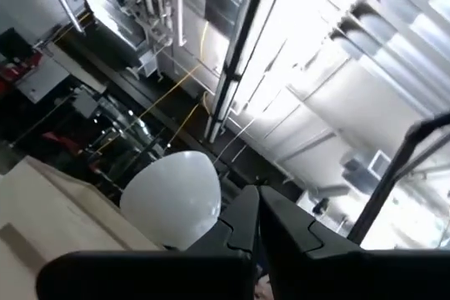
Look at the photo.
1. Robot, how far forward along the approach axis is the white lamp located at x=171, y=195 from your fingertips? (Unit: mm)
Still 170mm.
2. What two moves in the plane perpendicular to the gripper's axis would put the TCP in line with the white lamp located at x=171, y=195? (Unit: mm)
Go 76mm to the left and 91mm down.
